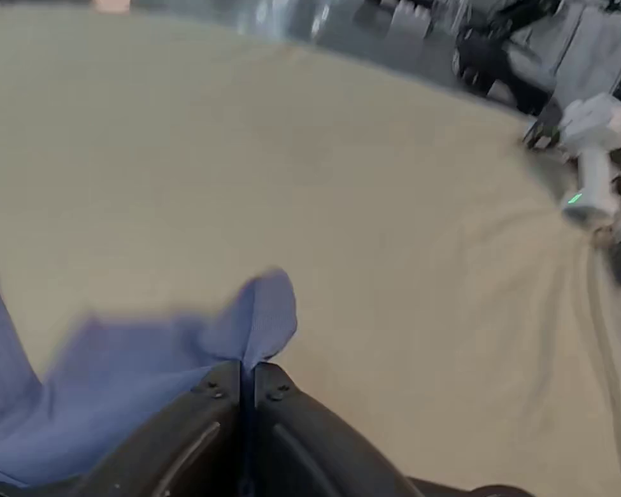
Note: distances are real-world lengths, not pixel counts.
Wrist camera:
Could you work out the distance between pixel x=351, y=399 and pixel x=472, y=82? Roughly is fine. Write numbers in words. Two hundred twenty-eight centimetres.
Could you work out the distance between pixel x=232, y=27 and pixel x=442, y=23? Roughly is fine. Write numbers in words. Three hundred twelve centimetres.
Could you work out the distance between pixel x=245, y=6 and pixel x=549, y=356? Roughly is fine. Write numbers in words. Two hundred seventy-eight centimetres.
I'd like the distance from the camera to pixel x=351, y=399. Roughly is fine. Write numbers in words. Twenty-five centimetres.
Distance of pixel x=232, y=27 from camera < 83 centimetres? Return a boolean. True
